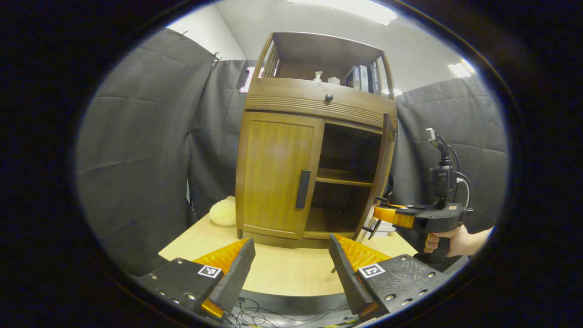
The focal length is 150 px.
- lens-to-surface at column 302, row 261 distance (mm): 424
- distance from camera to the surface at column 251, row 103 (mm): 381
- greater camera distance (the surface at column 264, row 266, the surface at column 370, row 85): surface at column 370, row 85
- est. distance the surface at column 302, row 261 to the surface at column 172, row 162 (mm): 851
- farther object (the surface at column 299, row 251 | the surface at column 327, row 150): surface at column 327, row 150
- depth to the surface at column 172, row 162 (mm): 619
